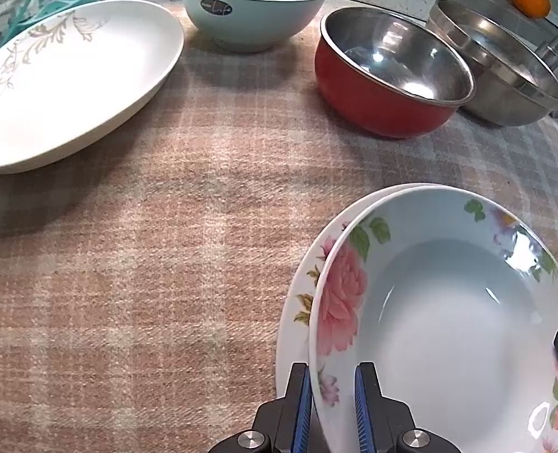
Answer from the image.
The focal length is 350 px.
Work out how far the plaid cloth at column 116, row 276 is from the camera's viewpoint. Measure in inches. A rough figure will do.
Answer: ~6 inches.
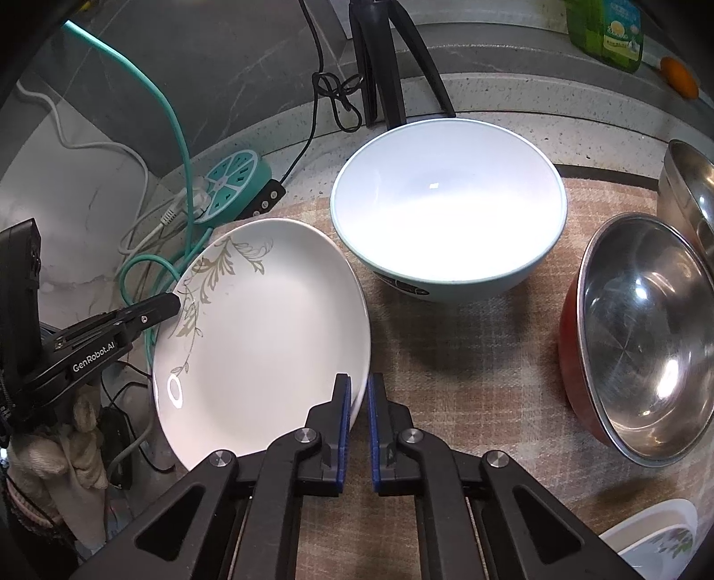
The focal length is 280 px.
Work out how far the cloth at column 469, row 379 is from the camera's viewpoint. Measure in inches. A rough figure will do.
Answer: ~5 inches.
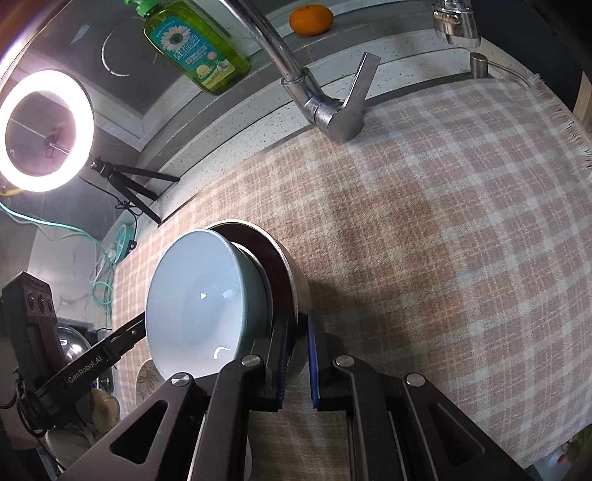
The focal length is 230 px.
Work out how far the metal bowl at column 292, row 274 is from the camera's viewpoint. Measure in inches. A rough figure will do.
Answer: ~5 inches.
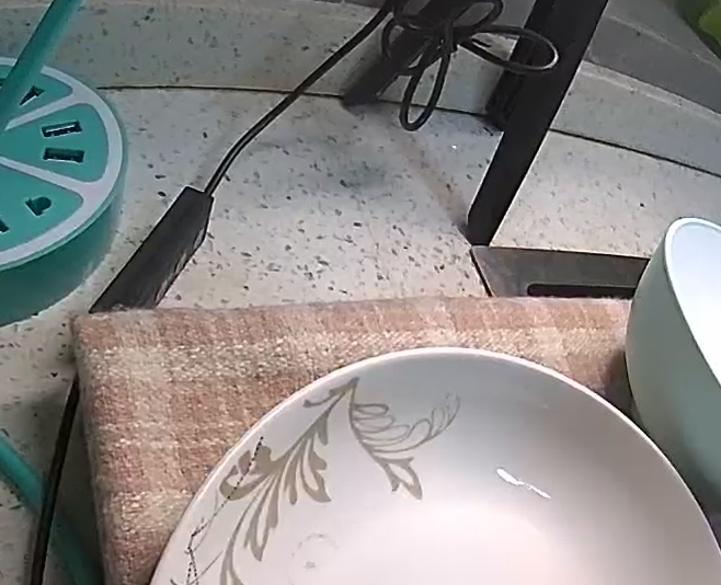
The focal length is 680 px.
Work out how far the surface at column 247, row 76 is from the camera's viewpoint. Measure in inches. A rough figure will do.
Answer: ~12 inches.
